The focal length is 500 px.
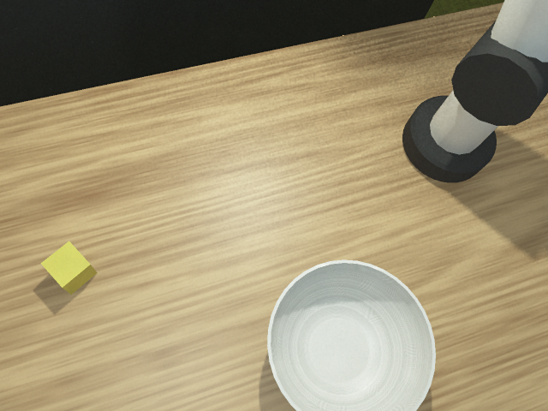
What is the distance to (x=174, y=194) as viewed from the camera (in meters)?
0.553

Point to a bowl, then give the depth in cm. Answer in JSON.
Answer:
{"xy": [350, 341], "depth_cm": 51.1}

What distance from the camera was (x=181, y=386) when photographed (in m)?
0.479

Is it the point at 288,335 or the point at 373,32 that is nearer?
the point at 288,335

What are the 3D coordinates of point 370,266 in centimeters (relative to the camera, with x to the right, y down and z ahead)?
(9.4, 6.0, 48.7)

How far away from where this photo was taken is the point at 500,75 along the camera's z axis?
440 millimetres

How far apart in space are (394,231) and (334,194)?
0.080 meters

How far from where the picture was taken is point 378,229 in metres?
0.566

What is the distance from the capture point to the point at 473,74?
457 millimetres

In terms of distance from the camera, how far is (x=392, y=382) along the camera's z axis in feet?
1.593

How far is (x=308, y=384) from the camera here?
484 mm

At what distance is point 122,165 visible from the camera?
1.832 feet

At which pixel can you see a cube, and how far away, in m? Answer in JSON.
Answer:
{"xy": [68, 268], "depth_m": 0.476}

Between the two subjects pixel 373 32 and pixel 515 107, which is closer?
pixel 515 107

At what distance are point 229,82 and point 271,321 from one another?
1.018 ft

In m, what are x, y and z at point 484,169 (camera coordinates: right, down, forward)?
(0.258, -0.043, 0.613)

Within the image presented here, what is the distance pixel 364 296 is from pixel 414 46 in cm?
36.1

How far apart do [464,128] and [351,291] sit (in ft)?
0.693
